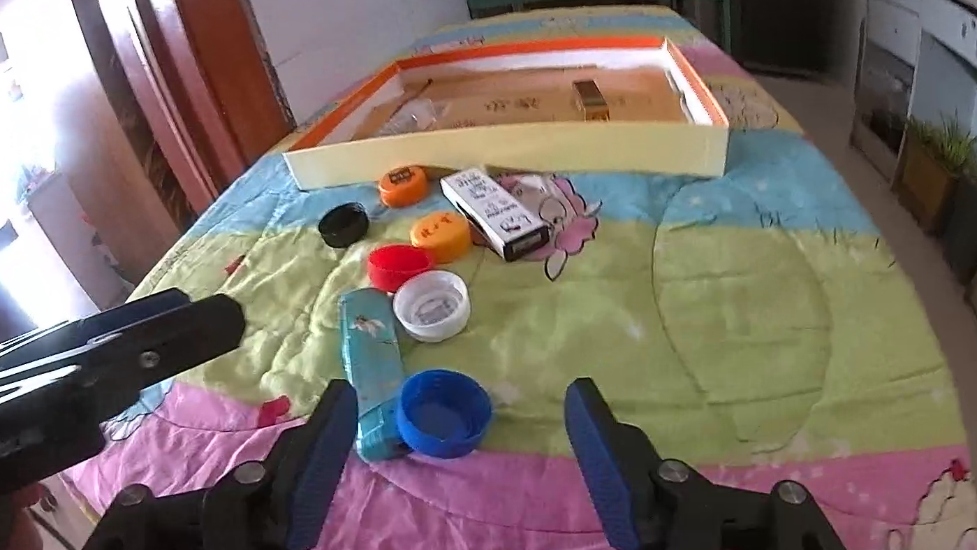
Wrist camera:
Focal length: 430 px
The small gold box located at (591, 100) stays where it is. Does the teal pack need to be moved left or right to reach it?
Right.
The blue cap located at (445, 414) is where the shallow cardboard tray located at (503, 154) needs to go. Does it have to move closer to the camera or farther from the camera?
Closer.
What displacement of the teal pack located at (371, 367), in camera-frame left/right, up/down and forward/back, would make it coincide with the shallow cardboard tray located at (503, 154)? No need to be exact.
59 mm right, 107 mm up, 93 mm forward.
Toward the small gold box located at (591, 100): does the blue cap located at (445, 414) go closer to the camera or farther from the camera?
Farther.
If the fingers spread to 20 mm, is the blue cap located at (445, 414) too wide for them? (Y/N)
Y.
